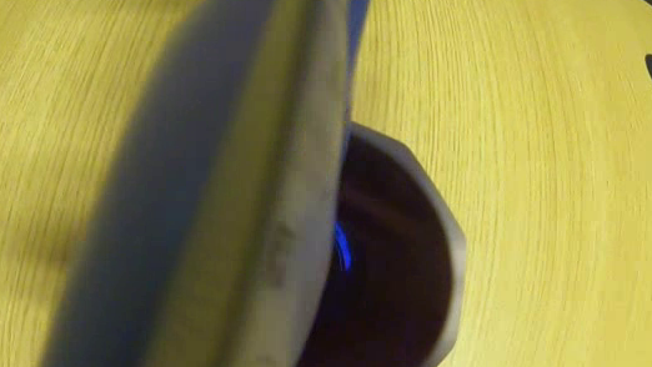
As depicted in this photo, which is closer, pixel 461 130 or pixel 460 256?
pixel 460 256

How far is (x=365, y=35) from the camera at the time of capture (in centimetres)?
21.1

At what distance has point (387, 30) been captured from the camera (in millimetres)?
215

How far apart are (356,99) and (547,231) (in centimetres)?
13.7

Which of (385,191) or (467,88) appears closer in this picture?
(385,191)

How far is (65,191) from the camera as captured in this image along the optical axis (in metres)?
0.16

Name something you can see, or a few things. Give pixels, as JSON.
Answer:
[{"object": "cup", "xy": [387, 291]}]

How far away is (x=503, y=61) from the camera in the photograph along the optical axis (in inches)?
8.95

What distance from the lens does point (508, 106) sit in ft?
0.72

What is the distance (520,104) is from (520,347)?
156mm

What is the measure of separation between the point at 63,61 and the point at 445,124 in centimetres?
21.0

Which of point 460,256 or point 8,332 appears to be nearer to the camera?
point 460,256

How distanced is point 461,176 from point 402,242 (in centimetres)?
11.6

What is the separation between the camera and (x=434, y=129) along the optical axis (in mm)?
204

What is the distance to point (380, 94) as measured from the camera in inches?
7.99

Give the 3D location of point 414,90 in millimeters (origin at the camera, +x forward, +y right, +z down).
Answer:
(207, 49, -56)

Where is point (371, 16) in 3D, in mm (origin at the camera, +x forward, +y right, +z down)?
(215, 31, -109)

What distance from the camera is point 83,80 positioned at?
0.17 meters
